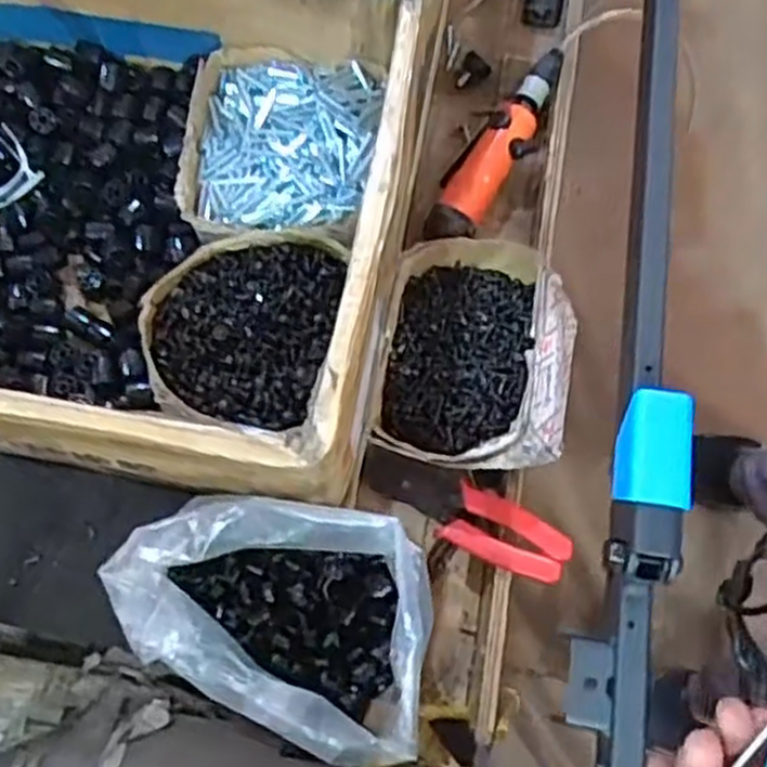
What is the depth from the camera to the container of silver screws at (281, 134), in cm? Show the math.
Edges: (182, 147), (374, 147)
True span across the view ≈ 15.1 cm
Span in pixels = 374 - 182 = 192 px
Focal length ≈ 860 px
Depth = focal length × true span / span in pixels = 860 × 15.1 / 192 = 67.6 cm
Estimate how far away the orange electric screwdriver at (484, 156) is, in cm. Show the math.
Edges: (563, 54), (425, 239)
True span across the view ≈ 20.6 cm
Span in pixels = √((563 - 425)² + (239 - 54)²) = 231 px
Depth = focal length × true span / span in pixels = 860 × 20.6 / 231 = 76.7 cm
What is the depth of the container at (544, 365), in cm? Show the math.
Edges: (473, 238), (473, 470)
True span across the view ≈ 17.2 cm
Span in pixels = 470 - 238 = 232 px
Depth = focal length × true span / span in pixels = 860 × 17.2 / 232 = 63.8 cm
